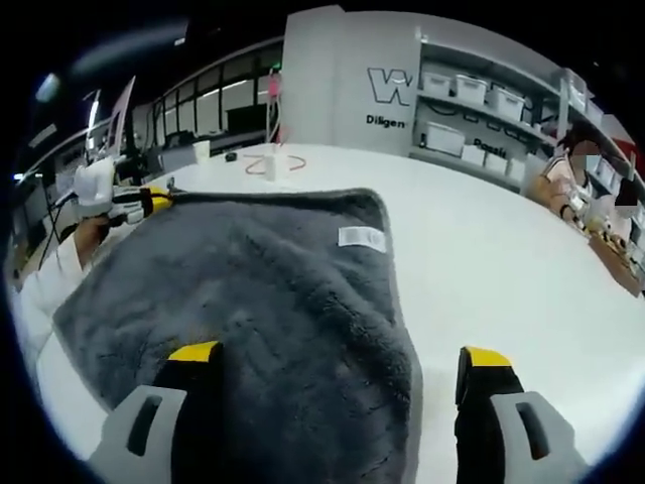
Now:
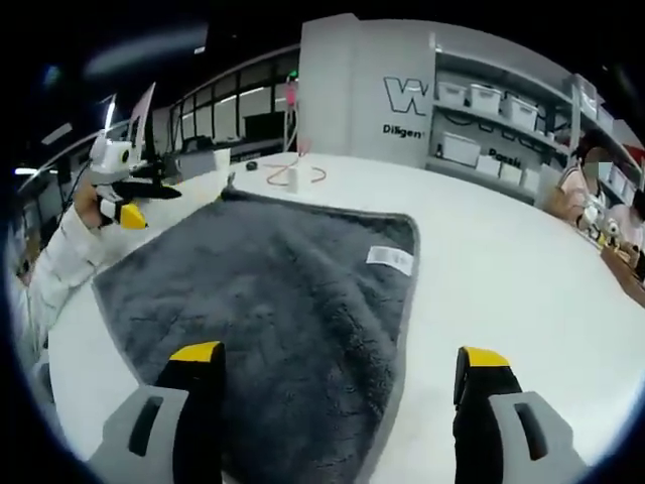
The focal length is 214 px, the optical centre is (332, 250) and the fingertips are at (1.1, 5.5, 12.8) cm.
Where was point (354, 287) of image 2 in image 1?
[335, 273]
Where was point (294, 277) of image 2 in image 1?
[266, 273]
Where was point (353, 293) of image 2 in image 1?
[336, 280]
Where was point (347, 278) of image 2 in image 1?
[325, 265]
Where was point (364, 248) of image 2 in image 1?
[332, 231]
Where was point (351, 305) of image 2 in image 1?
[339, 292]
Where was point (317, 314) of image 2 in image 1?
[303, 308]
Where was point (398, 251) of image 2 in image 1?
[368, 229]
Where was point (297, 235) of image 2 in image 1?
[259, 228]
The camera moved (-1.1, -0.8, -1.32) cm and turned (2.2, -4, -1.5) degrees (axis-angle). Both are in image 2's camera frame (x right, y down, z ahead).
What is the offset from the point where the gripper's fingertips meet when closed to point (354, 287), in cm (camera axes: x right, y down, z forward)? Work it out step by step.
Match in image 1: (335, 273)
Lens distortion: small
Without the rotation = (335, 273) rotated by (-2.2, 4, 1.5) degrees = (349, 282)
Disparity in x = 349 - 354 = -5 px, too small to triangulate
Estimated depth ≈ 18.2 cm
Right of the camera = (x - centre x) × depth / focal length = (354 - 332) × 18.2 / 214 = 1.9 cm
Down from the camera = (y - centre y) × depth / focal length = (287 - 250) × 18.2 / 214 = 3.1 cm
From the fingertips = (right, down, depth) - fingertips = (1.9, 3.1, 18.2) - (1.1, 5.5, 12.8) = (0.8, -2.4, 5.4) cm
Is that point where the fingertips would close? no
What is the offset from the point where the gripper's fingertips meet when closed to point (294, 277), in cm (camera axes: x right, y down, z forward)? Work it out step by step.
Match in image 1: (266, 273)
Lens distortion: too large to triangulate
Estimated depth ≈ 20.0 cm
Right of the camera = (x - centre x) × depth / focal length = (294 - 332) × 20.0 / 214 = -3.6 cm
Down from the camera = (y - centre y) × depth / focal length = (277 - 250) × 20.0 / 214 = 2.5 cm
From the fingertips = (right, down, depth) - fingertips = (-3.6, 2.5, 20.0) - (1.1, 5.5, 12.8) = (-4.7, -3.0, 7.2) cm
Is that point where the fingertips would close? no
